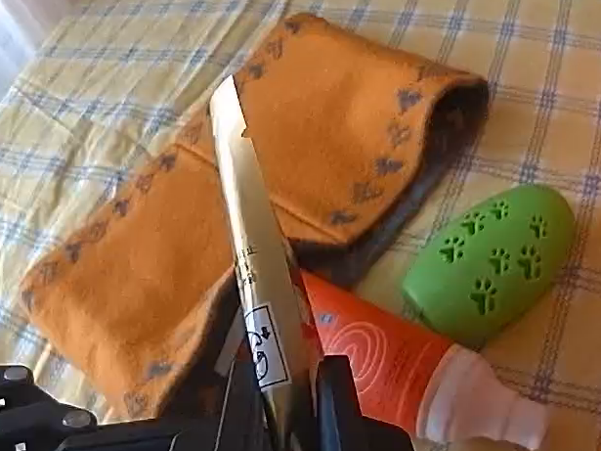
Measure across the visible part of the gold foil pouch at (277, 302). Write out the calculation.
Actual size ≈ 1.3 cm
Endpoints: (240, 311), (306, 296)
Size in the image = √((306 - 240)² + (311 - 296)²) = 68 px
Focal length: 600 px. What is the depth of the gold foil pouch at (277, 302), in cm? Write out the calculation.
Depth = focal length × actual size / size in the image = 600 × 1.3 / 68 = 11.5 cm
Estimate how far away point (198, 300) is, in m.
0.25
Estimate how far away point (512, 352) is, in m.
0.21
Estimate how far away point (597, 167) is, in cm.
23.8
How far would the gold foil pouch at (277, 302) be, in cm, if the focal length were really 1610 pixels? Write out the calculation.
Depth = focal length × actual size / size in the image = 1610 × 1.3 / 68 = 30.8 cm
